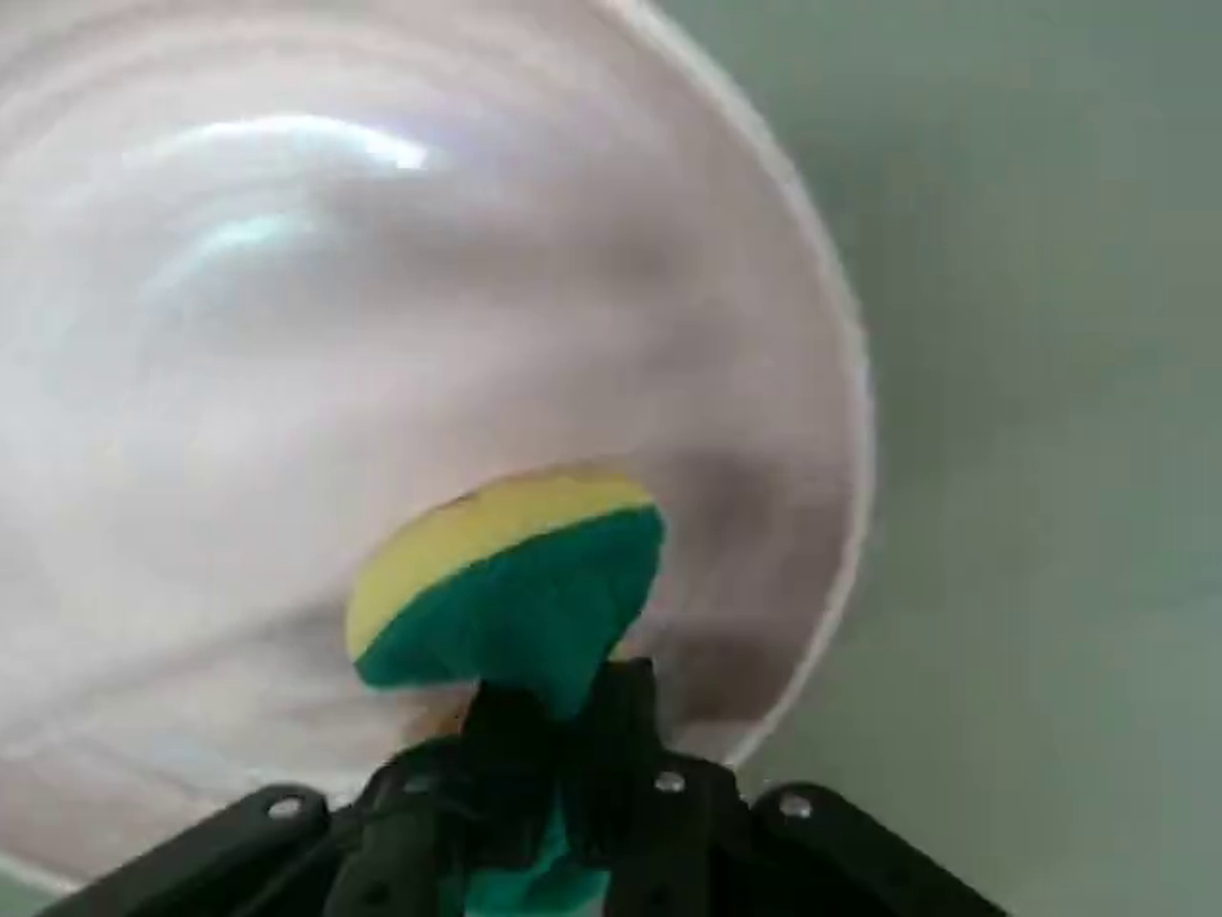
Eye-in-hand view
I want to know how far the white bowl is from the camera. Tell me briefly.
It's about 13.4 cm away.

